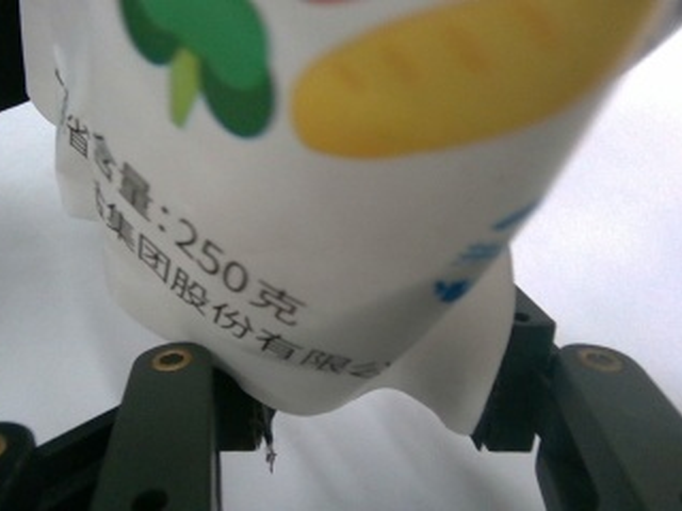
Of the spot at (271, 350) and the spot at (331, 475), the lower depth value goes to the spot at (271, 350).
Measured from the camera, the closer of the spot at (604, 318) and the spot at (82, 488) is the spot at (82, 488).
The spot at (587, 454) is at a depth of six centimetres.
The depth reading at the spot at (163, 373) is seven centimetres.
